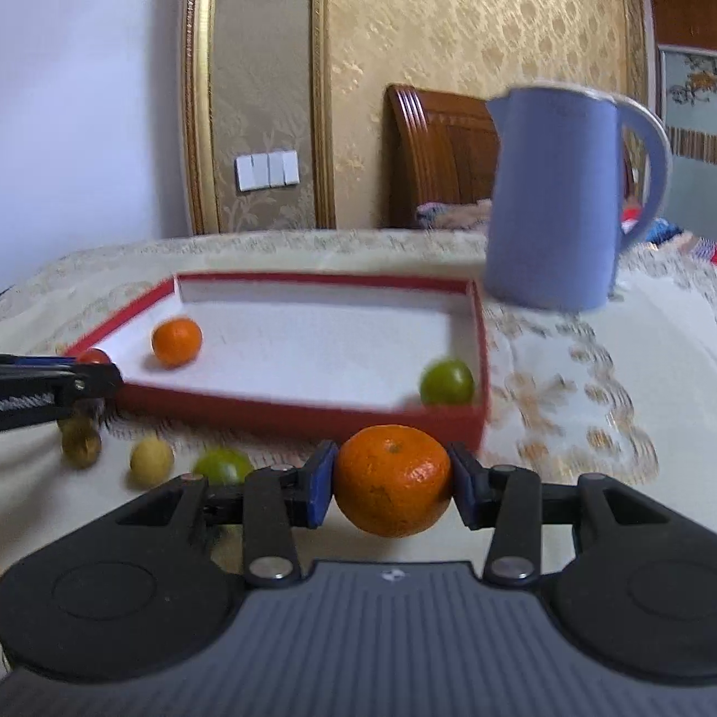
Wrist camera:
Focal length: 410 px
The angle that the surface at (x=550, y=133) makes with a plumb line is 3°.
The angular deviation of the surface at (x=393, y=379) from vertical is 90°.
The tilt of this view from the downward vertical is 59°.
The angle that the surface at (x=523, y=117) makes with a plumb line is 0°.
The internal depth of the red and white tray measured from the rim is 3.1 centimetres.
